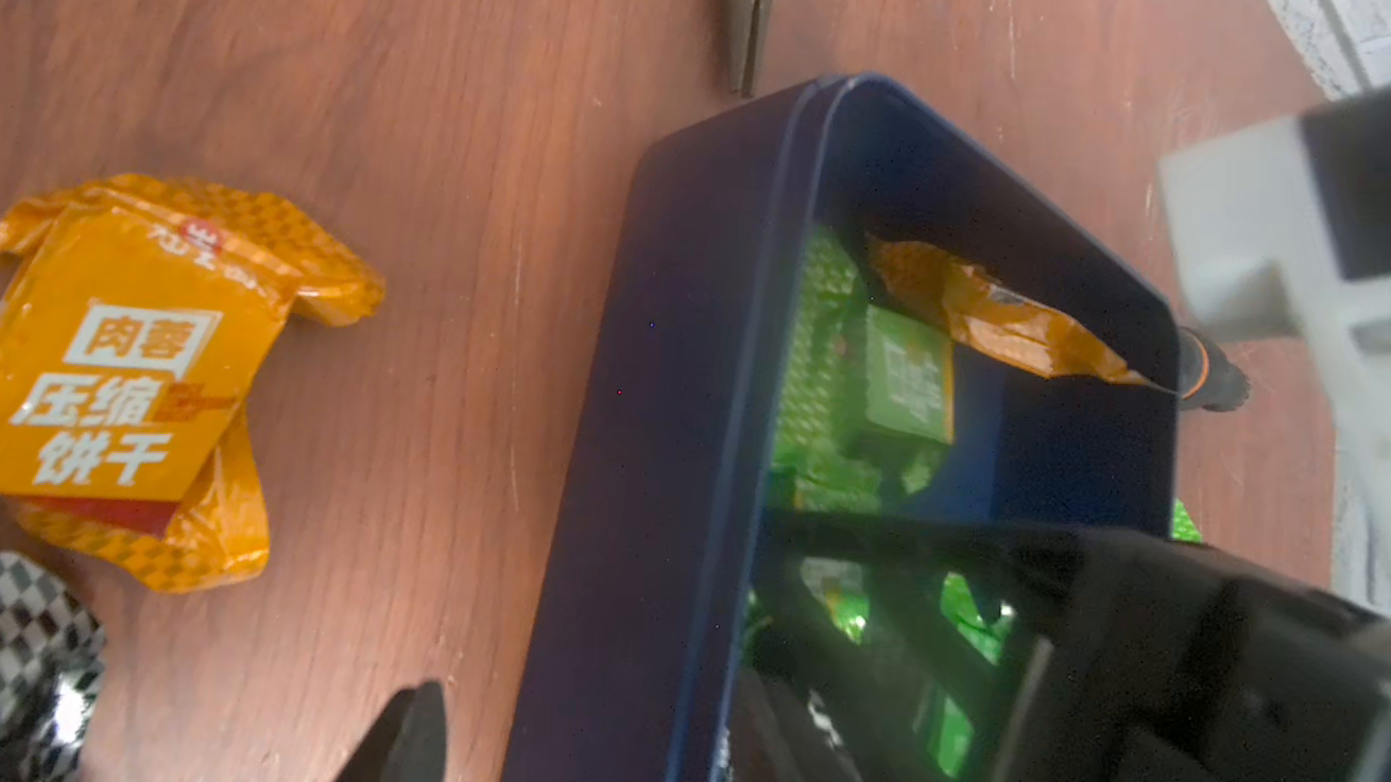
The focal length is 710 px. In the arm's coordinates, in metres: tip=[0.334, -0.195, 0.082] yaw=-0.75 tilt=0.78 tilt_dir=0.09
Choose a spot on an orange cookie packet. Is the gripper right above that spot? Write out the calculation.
Orange cookie packet: pixel (82, 418)
Spot straight below the gripper: (418, 572)
Offset right in the picture ≈ -0.060 m
Offset up in the picture ≈ 0.035 m
Picture right, in the arm's axes = (cos(yaw), sin(yaw)) = (cos(-0.75), sin(-0.75)) = (0.732, -0.682)
Picture up, in the arm's axes = (-sin(yaw), cos(yaw)) = (0.682, 0.732)
Move = offset right · picture right + offset up · picture up = -0.060 · (0.732, -0.682) + 0.035 · (0.682, 0.732) = (-0.020, 0.067) m
New position = tip + move = (0.334, -0.195) + (-0.020, 0.067) = (0.314, -0.128) m
Length of the move = √((-0.020)² + 0.067²) = 0.070 m
Lined up (within 0.02 m)? 0.070 ≥ 0.02, so no
